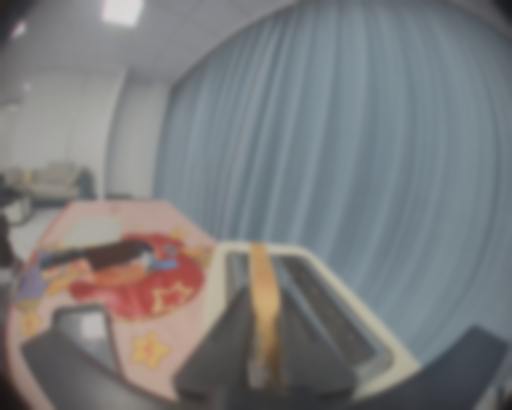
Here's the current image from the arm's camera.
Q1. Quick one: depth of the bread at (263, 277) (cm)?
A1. 8.1

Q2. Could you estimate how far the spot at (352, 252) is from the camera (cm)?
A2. 65.3

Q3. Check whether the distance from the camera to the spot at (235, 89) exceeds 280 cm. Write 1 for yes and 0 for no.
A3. 0

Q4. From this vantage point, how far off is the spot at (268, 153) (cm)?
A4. 100.6

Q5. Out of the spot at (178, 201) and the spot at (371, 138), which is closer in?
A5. spot at (371, 138)

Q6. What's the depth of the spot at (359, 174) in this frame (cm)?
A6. 62.6

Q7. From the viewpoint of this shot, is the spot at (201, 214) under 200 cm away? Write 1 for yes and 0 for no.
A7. 1

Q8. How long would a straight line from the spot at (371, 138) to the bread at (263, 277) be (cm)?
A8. 82.4

